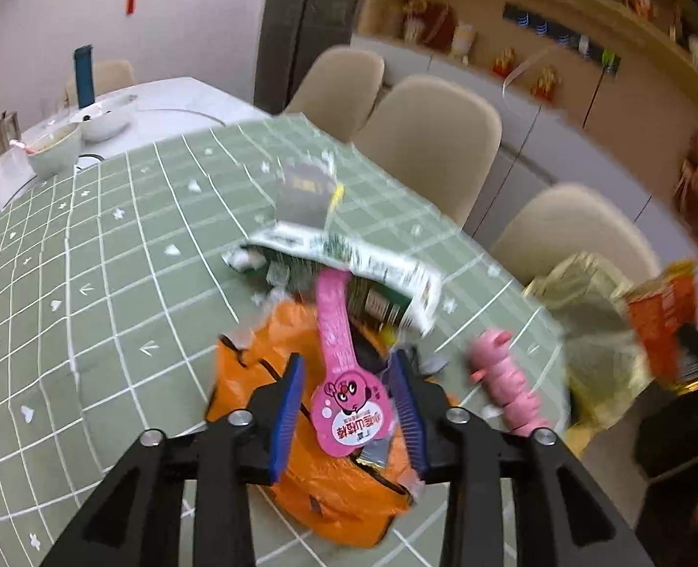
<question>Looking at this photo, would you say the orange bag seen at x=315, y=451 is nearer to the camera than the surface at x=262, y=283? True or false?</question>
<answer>True.</answer>
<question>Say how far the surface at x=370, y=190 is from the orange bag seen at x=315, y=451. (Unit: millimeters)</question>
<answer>331mm.</answer>
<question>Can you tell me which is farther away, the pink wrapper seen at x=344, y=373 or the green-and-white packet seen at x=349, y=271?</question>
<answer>The green-and-white packet.</answer>
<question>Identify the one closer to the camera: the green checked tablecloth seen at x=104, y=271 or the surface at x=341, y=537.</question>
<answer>The surface at x=341, y=537.</answer>
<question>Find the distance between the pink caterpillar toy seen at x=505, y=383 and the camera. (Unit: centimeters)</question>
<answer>20.9cm.</answer>
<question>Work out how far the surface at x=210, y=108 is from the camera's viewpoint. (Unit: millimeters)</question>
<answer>518mm.</answer>
